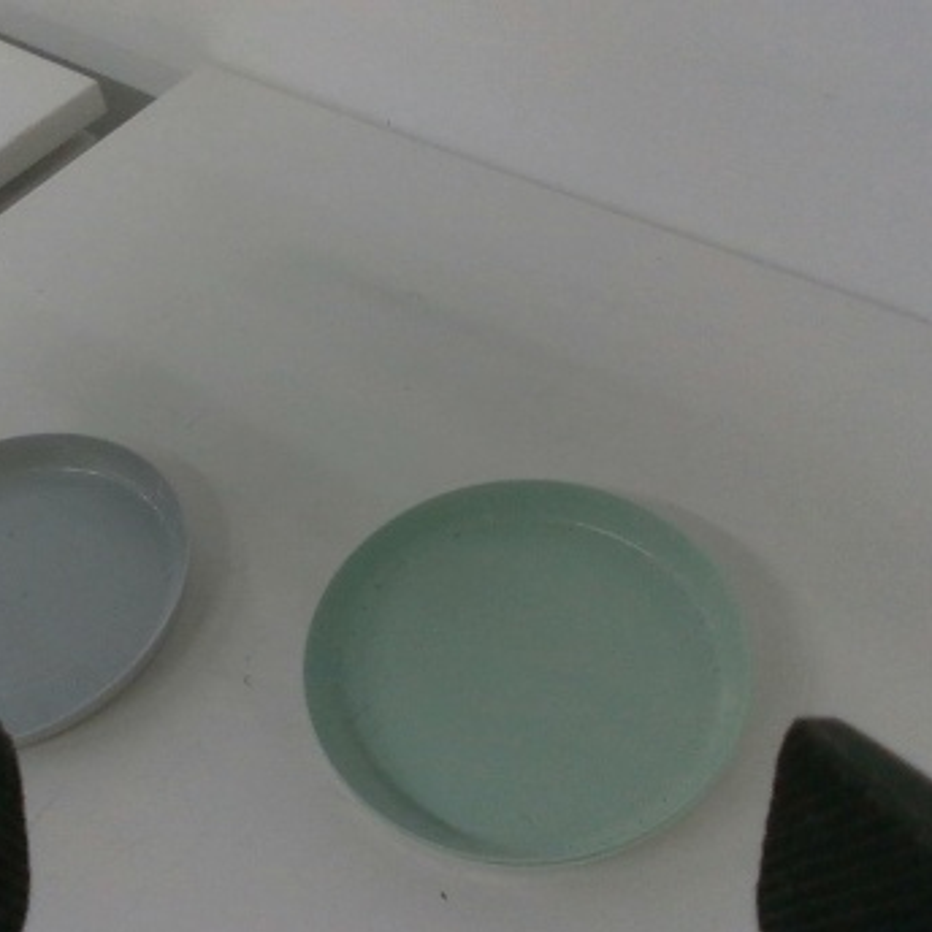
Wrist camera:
> For alignment with the pale mint green bowl @ (529,665), would you move the gripper left or right?
Right.
> Give me the depth of the pale mint green bowl @ (529,665). Use centimeters. Round it.
Approx. 53 centimeters.
